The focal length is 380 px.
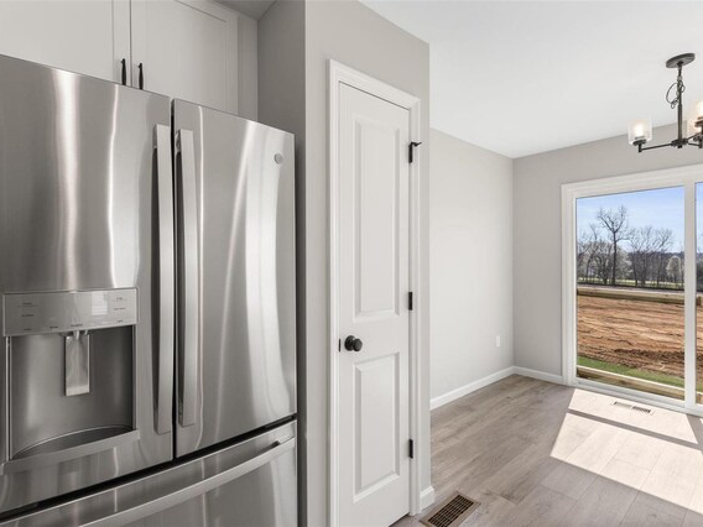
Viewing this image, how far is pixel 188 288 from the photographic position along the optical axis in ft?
3.86

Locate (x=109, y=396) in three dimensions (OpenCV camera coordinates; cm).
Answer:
(-71, 39, 108)

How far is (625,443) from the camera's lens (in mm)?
2910

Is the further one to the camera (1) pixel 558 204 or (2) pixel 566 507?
(1) pixel 558 204

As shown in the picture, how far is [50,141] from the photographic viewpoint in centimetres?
95

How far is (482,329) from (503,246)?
1.05 m

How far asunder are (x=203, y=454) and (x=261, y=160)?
104cm

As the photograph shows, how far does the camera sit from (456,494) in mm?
2254

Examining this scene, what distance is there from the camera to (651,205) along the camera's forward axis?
3.76 meters

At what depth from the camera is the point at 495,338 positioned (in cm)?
432

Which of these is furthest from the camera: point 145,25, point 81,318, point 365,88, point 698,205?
point 698,205

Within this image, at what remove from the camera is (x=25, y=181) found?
92 centimetres

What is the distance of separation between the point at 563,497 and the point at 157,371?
94.1 inches

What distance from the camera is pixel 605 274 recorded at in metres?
4.10

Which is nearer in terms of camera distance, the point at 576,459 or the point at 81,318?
the point at 81,318

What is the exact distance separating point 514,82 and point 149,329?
8.91 ft

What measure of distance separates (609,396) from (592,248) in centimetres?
154

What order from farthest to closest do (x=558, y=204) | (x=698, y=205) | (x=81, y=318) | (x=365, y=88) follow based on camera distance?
(x=558, y=204)
(x=698, y=205)
(x=365, y=88)
(x=81, y=318)

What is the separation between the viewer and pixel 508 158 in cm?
456

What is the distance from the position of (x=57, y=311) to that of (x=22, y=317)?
7 centimetres

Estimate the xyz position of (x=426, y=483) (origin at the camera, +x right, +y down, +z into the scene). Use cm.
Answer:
(42, 124, 213)

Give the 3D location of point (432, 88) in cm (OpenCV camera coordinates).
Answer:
(59, -127, 276)

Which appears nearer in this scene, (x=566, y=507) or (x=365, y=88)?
(x=365, y=88)
